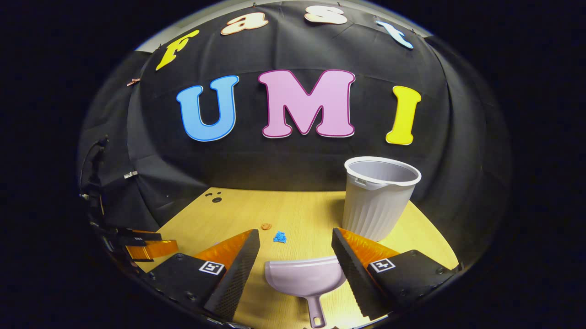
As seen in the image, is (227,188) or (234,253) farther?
(227,188)

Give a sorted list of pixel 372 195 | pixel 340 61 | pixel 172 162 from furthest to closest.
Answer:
pixel 172 162 > pixel 340 61 > pixel 372 195

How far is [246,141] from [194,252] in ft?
1.726

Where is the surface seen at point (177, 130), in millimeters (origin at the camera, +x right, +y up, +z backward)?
(-577, 217, -537)

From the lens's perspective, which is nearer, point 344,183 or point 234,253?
point 234,253

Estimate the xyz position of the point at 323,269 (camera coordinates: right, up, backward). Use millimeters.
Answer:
(77, -294, -283)

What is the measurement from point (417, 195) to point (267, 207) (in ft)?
2.712

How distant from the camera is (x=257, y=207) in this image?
1.941 feet

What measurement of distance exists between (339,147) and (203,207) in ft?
2.153

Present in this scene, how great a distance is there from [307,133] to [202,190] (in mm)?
667

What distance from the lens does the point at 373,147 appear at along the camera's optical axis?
1.844 ft

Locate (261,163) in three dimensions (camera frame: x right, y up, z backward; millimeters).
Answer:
(-141, 25, -636)

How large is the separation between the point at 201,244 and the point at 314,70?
0.795 metres

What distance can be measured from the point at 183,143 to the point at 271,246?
667 mm

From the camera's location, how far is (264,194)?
69.9 cm

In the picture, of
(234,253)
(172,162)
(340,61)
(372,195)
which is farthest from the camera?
(172,162)

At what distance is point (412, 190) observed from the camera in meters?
0.268

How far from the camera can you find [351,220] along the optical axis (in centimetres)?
37.3

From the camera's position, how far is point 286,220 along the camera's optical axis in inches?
20.27

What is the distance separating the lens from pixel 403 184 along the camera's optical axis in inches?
9.68

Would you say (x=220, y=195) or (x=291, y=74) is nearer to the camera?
(x=291, y=74)

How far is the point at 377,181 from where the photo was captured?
0.273 metres

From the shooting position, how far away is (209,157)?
62.3cm
